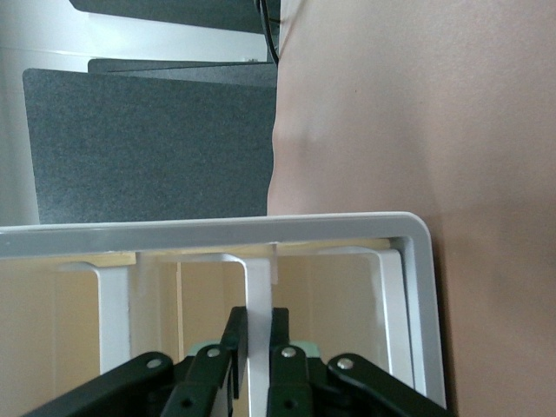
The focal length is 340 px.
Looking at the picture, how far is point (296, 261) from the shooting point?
26.8 cm

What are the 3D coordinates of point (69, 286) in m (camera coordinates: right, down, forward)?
(-0.130, 0.045, 0.204)

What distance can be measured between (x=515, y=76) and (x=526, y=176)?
0.132 feet

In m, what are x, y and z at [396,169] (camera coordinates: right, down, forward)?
(0.074, -0.027, 0.215)

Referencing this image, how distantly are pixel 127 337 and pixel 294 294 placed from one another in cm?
13.0

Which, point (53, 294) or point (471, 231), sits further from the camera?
point (53, 294)

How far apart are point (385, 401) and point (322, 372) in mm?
27

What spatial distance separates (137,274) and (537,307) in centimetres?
16.1

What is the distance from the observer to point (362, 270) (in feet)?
0.63

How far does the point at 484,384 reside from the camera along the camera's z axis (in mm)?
150

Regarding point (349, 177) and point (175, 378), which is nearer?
point (175, 378)

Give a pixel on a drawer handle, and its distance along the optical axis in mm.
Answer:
[258,304], 153 mm

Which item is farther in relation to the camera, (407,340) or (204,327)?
(204,327)

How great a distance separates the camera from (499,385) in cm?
14.2

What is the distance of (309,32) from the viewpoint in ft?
1.25

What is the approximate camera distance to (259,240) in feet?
0.49

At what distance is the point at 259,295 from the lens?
6.02 inches

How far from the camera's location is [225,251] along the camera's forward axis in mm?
156
